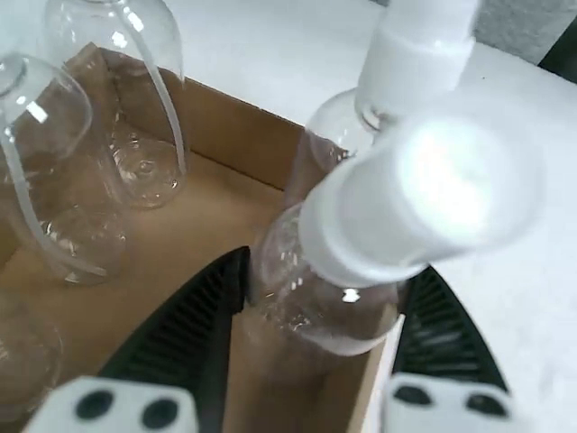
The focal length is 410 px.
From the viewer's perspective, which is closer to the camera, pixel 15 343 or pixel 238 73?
pixel 15 343

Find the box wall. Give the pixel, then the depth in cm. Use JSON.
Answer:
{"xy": [235, 125], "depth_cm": 19.7}

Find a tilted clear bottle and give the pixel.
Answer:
[315, 307]

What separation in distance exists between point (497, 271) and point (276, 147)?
0.148 metres

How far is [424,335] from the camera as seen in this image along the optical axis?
0.094 meters

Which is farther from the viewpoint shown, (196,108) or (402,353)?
(196,108)

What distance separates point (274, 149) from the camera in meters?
0.201

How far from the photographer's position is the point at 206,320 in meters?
0.105

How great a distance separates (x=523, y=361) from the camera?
0.213 metres

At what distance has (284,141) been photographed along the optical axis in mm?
193

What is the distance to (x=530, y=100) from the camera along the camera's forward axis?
32.0 cm

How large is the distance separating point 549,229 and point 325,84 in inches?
6.92

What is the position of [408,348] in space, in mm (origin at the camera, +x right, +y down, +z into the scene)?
(25, 29, 91)

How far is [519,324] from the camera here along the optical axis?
0.734ft

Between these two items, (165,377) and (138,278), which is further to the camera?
(138,278)

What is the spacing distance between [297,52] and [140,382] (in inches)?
10.39

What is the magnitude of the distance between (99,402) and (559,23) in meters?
0.373

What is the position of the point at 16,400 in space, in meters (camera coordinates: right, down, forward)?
(-0.109, 0.072, 0.157)

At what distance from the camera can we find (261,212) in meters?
0.220
